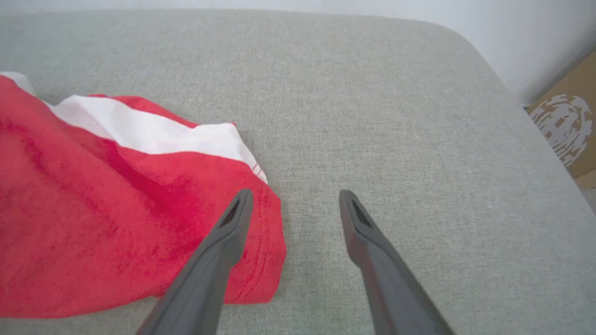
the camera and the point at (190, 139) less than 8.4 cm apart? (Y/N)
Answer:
N
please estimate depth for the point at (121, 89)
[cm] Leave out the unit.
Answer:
20.6
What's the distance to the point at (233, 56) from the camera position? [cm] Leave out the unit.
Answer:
24.5
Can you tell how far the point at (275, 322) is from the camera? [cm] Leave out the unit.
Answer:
14.0
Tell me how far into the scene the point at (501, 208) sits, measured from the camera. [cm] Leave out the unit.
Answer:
18.1
